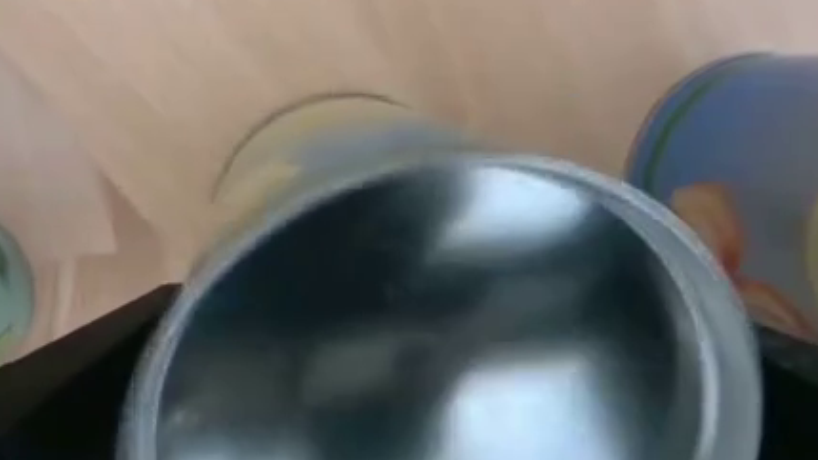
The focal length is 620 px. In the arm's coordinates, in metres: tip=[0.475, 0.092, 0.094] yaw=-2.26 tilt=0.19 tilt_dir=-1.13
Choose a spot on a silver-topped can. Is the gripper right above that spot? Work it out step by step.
Silver-topped can: pixel (439, 352)
Spot straight below the gripper: (417, 305)
Gap right in the picture ≈ -0.004 m
Gap up in the picture ≈ 0.007 m (measured in the arm's xy plane; from this camera angle, the point appears below the landing spot)
Picture right, in the arm's axes = (cos(yaw), sin(yaw)) = (cos(-2.26), sin(-2.26)) = (-0.636, -0.772)
Picture up, in the arm's axes = (-sin(yaw), cos(yaw)) = (0.772, -0.636)
Move = gap right * picture right + gap up * picture up = -0.004 * (-0.636, -0.772) + 0.007 * (0.772, -0.636) = (0.008, -0.001) m
Target = tip + move = (0.475, 0.092) + (0.008, -0.001) = (0.483, 0.091) m
Length of the move = sqrt(0.008^2 + (-0.001)^2) = 0.008 m
Lined up (within 0.02 m)? 0.008 < 0.02, so yes
